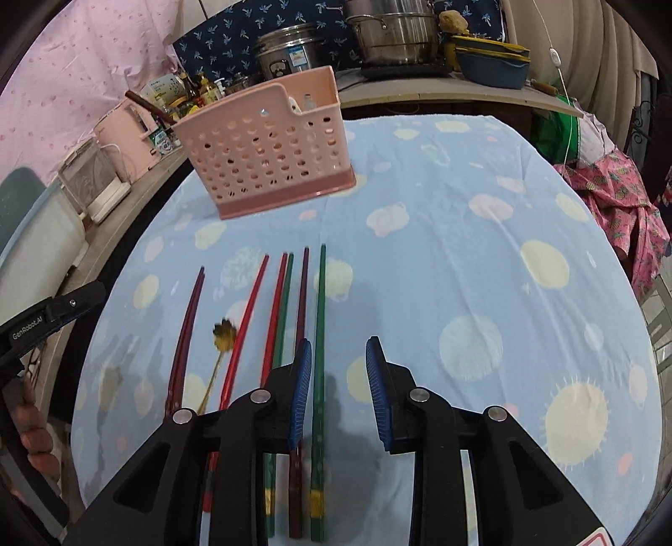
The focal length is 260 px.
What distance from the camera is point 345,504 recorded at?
0.115 metres

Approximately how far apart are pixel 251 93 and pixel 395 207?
0.616 feet

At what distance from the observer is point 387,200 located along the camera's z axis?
10.41 inches

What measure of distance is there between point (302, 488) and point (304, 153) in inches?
11.88

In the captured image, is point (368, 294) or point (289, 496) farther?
point (368, 294)

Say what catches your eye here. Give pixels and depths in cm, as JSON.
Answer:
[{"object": "green chopstick", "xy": [321, 335], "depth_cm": 19.0}]

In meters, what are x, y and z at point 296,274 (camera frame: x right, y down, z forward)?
(-0.036, -0.007, 0.230)

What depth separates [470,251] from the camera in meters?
0.202

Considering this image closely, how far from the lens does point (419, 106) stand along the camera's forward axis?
0.506 meters

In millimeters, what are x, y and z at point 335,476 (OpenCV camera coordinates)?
(-1, 120, 128)

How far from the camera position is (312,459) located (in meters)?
0.137

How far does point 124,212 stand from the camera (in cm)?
39.2

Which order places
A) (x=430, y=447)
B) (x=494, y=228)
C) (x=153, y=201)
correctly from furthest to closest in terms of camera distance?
(x=153, y=201) → (x=494, y=228) → (x=430, y=447)

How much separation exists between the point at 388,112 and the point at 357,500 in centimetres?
68.6

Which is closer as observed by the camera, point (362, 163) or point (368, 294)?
point (368, 294)

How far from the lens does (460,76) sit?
22.03 inches

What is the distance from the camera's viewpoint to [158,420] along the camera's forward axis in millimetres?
170

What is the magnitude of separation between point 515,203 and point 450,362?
0.194 m
